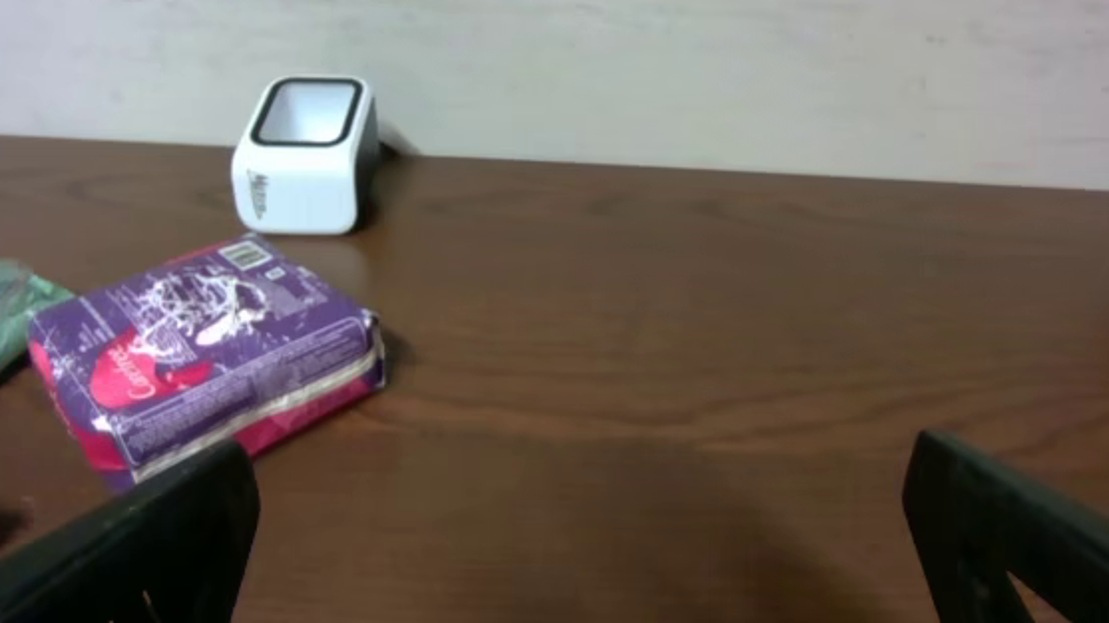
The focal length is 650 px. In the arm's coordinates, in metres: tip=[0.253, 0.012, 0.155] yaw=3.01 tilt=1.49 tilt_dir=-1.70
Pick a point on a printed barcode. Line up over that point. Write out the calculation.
Printed barcode: at (245, 255)
Going straight down, the gripper lands: below the picture
Gap right in the picture: about -0.177 m
Gap up in the picture: about 0.241 m
Picture right, in the arm's axes = (cos(yaw), sin(yaw)) = (cos(3.01), sin(3.01)) = (-0.991, 0.131)
Picture up, in the arm's axes = (-sin(yaw), cos(yaw)) = (-0.131, -0.991)
Move = gap right * picture right + gap up * picture up = -0.177 * (-0.991, 0.131) + 0.241 * (-0.131, -0.991) = (0.144, -0.262) m
Target = tip + move = (0.253, 0.012) + (0.144, -0.262) = (0.397, -0.250) m
Distance to move = sqrt(0.144^2 + (-0.262)^2) = 0.299 m
Lined up before moving (within 0.02 m)? 0.299 >= 0.02, so no
